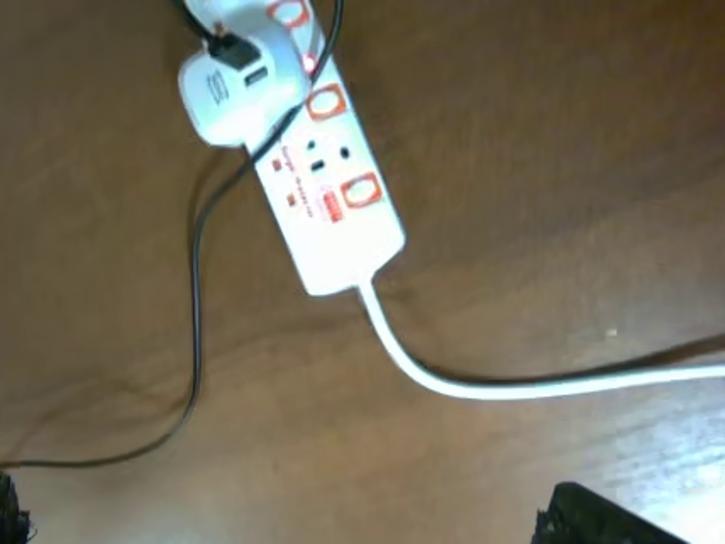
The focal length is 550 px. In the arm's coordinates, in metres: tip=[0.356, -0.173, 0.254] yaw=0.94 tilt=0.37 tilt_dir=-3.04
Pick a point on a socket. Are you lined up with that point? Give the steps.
Socket: pixel (332, 202)
Going straight down, the gripper lands at: (392, 295)
Error right in the image ≈ -0.035 m
Error up in the image ≈ 0.056 m
Image right, in the arm's axes = (cos(yaw), sin(yaw)) = (cos(0.94), sin(0.94)) = (0.590, 0.808)
Image up, in the arm's axes = (-sin(yaw), cos(yaw)) = (-0.808, 0.590)
Move = error right · image right + error up · image up = -0.035 · (0.590, 0.808) + 0.056 · (-0.808, 0.590) = (-0.066, 0.005) m
Goal = tip + move = (0.356, -0.173) + (-0.066, 0.005) = (0.290, -0.168) m
Length of the move = √((-0.066)² + 0.005²) = 0.066 m
Lined up (within 0.02 m)? 0.066 ≥ 0.02, so no
